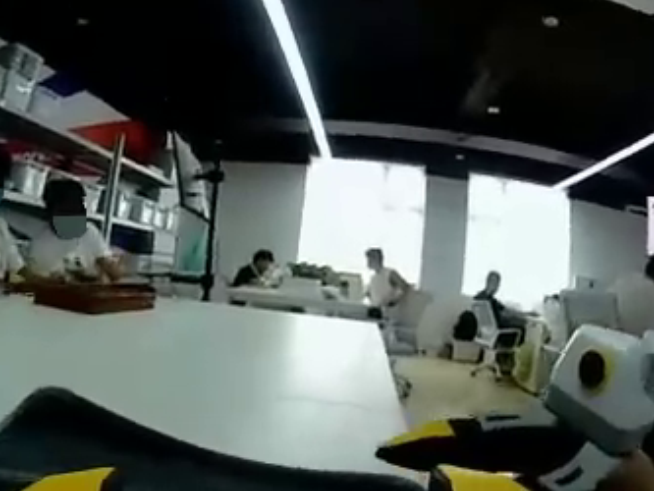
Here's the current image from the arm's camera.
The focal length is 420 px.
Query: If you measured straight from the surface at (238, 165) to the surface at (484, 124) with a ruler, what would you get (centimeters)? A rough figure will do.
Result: It's about 360 centimeters.
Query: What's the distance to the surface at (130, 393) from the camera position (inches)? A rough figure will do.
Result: I'd say 16 inches.
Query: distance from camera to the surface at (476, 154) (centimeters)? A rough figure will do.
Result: Depth: 543 centimeters.
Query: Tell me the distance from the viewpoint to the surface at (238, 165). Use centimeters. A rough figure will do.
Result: The depth is 617 centimeters.
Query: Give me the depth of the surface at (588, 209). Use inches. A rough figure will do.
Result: It's 225 inches away.
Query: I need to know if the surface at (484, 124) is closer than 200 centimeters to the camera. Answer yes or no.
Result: No.
